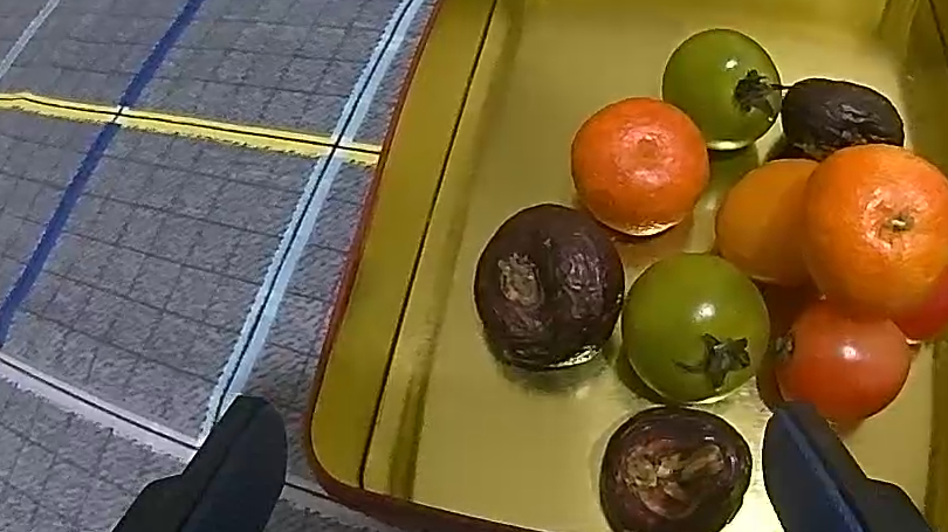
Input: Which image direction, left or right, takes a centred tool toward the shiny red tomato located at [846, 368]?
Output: right
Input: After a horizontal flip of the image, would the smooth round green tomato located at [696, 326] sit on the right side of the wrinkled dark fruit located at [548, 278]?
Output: no
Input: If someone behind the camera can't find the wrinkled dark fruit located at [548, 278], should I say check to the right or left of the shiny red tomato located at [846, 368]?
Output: left
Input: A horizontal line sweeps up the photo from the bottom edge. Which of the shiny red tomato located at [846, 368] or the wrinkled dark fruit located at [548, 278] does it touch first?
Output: the shiny red tomato
